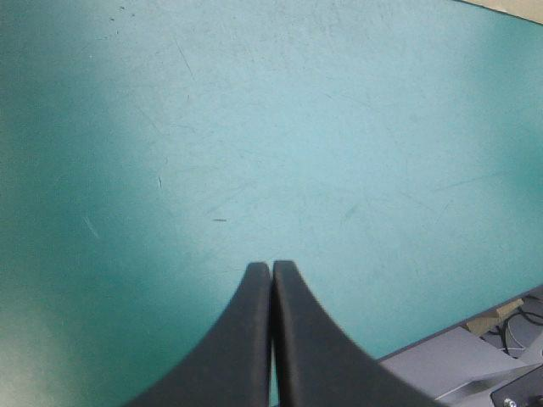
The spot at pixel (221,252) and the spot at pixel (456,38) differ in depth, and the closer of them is the spot at pixel (221,252).
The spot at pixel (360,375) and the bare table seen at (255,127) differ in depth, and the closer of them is the spot at pixel (360,375).
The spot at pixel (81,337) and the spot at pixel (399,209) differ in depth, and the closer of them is the spot at pixel (81,337).
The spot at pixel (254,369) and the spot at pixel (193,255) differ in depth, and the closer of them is the spot at pixel (254,369).
